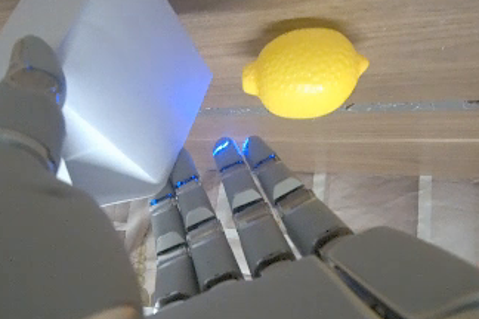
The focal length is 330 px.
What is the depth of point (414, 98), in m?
0.316
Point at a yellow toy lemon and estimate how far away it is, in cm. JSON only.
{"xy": [303, 71], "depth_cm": 22.2}
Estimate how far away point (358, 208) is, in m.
0.571
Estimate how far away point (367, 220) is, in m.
0.563
